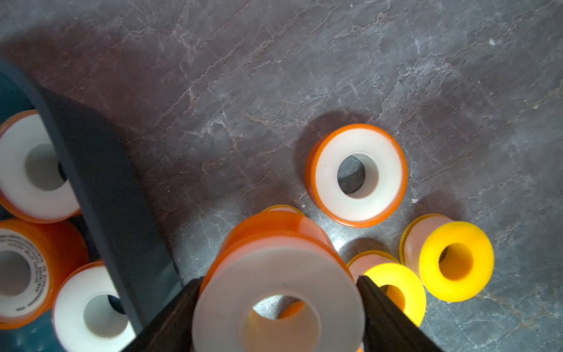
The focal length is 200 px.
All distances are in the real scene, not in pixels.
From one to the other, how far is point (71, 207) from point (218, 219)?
9.9 centimetres

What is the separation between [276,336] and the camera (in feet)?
0.287

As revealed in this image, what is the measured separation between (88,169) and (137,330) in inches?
3.38

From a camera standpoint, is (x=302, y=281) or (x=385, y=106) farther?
(x=385, y=106)

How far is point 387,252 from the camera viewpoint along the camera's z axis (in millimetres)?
171

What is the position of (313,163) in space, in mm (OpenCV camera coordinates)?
(24, -7, 141)

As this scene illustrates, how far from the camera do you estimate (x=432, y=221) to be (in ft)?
0.520

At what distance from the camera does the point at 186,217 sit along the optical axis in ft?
0.542

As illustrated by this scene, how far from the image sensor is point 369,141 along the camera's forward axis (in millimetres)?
142

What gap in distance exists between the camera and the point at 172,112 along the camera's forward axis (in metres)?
0.162

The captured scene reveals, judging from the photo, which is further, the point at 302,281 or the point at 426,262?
the point at 426,262

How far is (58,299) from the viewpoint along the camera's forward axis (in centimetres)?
13.4

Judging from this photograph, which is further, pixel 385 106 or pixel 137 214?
pixel 385 106

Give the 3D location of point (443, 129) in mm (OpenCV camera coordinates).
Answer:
(139, -36, 168)

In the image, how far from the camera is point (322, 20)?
0.162m

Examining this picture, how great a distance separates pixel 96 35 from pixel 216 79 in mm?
100

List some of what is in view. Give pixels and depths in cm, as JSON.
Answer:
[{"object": "dark teal storage box", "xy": [100, 183], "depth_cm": 11.6}, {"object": "orange-sided sealing tape roll", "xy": [274, 253], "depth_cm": 7.3}]

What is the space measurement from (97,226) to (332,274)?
0.376 ft
